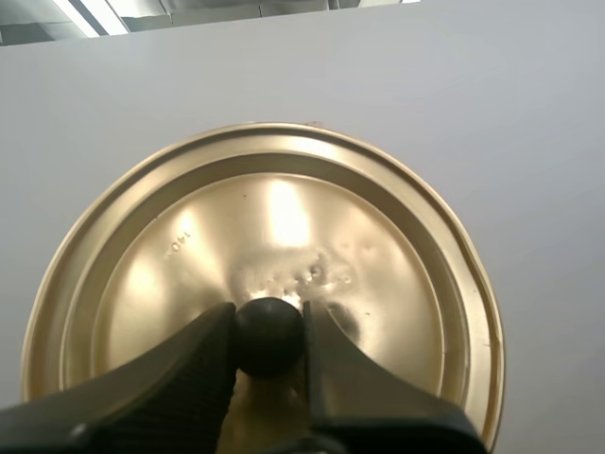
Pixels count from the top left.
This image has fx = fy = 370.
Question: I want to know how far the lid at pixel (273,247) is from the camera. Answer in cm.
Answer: Approximately 15.6 cm.

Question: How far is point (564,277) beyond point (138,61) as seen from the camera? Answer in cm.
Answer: Approximately 5.8 cm.

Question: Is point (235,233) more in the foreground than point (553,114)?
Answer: Yes.

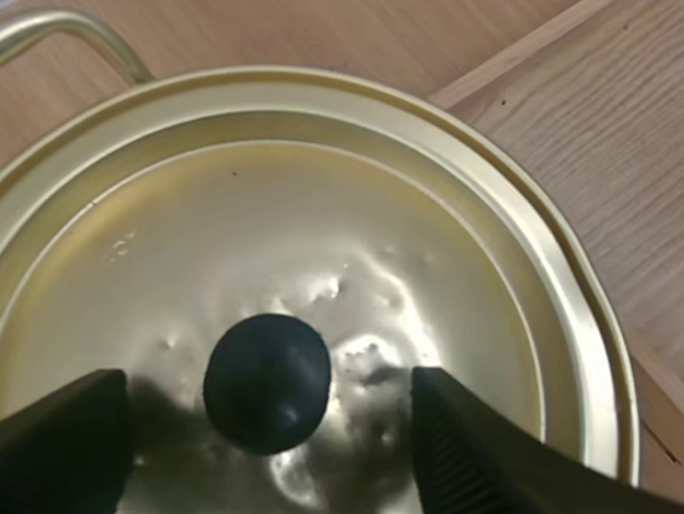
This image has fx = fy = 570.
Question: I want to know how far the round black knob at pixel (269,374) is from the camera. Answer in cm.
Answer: Approximately 10.4 cm.

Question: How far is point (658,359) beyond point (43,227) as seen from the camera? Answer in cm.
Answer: Approximately 5.8 cm.

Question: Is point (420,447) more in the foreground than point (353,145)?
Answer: Yes.

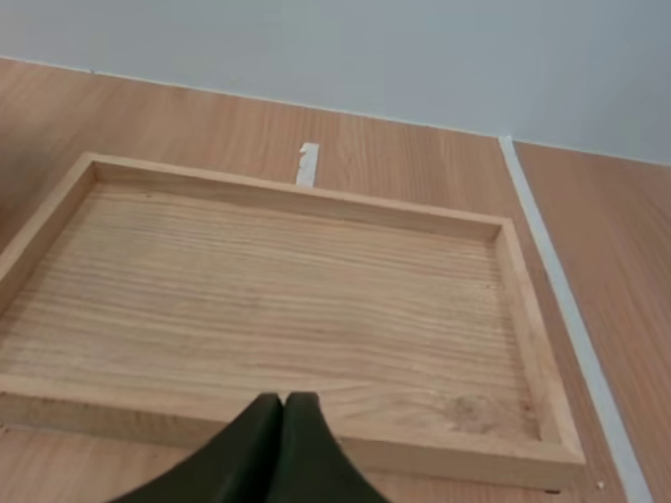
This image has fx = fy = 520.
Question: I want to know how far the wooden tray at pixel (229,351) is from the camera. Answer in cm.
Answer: Approximately 23.1 cm.

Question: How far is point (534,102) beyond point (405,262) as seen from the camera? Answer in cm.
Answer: Approximately 12.9 cm.

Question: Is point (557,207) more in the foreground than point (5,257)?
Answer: No.

